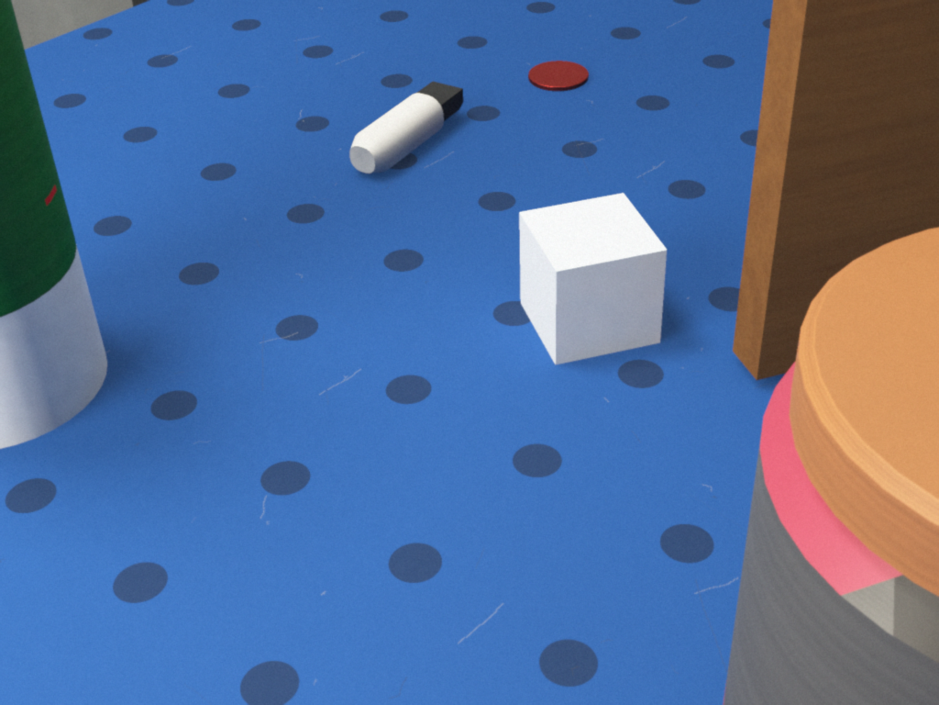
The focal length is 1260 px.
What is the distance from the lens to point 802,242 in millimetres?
321

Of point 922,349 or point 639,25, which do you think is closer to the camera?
point 922,349

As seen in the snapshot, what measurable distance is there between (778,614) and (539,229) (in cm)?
18.5

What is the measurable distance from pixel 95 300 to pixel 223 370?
5.9 cm

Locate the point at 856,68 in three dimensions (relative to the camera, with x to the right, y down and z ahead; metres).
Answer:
(0.090, -0.066, 0.295)

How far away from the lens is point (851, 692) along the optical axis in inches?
6.91

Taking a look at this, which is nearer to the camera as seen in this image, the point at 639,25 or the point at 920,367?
the point at 920,367

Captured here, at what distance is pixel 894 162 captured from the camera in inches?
12.41

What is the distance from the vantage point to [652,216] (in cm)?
42.0

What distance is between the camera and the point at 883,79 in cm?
29.9

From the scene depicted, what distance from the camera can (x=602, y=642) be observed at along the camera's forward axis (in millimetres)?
280

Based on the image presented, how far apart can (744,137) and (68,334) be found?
252 millimetres

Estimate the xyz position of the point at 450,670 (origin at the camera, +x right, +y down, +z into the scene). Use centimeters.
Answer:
(-0.4, 6.9, 27.6)

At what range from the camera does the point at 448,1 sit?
0.570 metres

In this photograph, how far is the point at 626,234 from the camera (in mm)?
352

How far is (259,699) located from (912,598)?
0.155 m

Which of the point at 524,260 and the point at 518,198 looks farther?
the point at 518,198
